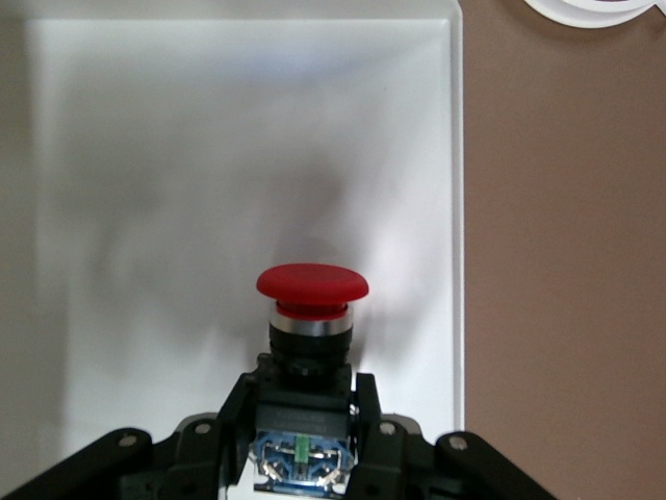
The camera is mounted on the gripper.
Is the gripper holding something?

Yes, the gripper is holding an object between its fingers.

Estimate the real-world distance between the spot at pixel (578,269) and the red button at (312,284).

That's roughly 28.7 centimetres.

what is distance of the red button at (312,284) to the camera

13.9 centimetres or so.

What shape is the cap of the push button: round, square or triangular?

Round

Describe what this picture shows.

A black gripper holds a red mushroom-style push button over a white tray that sits on a brown surface.

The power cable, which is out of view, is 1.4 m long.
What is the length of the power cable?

The power cable is 1.4 m long.

